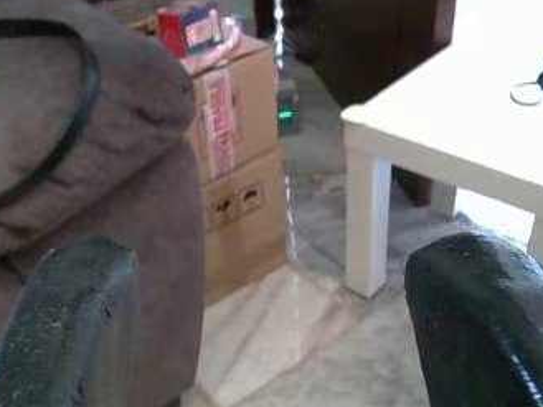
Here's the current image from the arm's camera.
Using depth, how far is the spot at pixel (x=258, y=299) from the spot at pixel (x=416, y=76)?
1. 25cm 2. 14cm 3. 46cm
3
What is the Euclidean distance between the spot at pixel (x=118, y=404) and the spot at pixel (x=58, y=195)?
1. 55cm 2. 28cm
1
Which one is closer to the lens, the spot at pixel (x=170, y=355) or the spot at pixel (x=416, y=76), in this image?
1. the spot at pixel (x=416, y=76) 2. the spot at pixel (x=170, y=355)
2
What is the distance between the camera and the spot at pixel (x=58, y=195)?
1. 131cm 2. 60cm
2
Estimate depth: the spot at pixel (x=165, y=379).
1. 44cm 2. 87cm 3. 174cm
2
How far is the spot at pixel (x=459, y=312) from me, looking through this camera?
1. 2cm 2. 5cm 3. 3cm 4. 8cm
4
